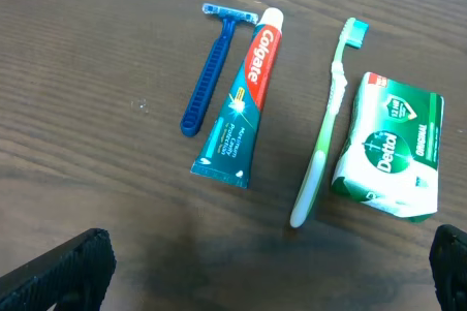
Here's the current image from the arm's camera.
Which is nearer in depth, the toothbrush at x=354, y=30 or the toothpaste tube at x=223, y=162?
The toothpaste tube

Which of these two is further from the camera: the green soap pack, the blue razor?
The blue razor

The green soap pack: how wide?
0.052m

